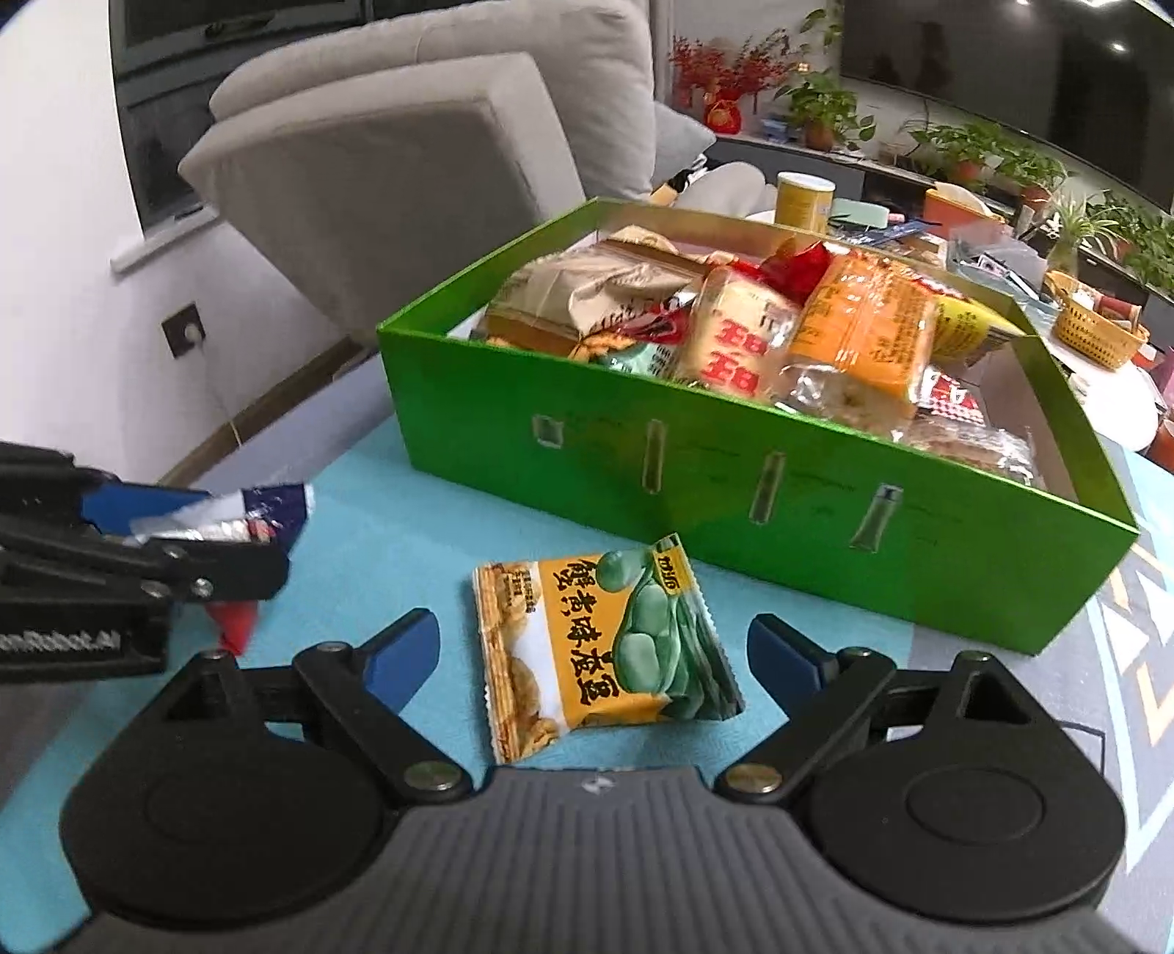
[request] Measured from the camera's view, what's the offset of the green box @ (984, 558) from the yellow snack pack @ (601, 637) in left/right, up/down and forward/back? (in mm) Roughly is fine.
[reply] 121 mm to the right / 21 mm up / 15 mm back
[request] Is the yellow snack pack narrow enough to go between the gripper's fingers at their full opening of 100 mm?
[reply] yes
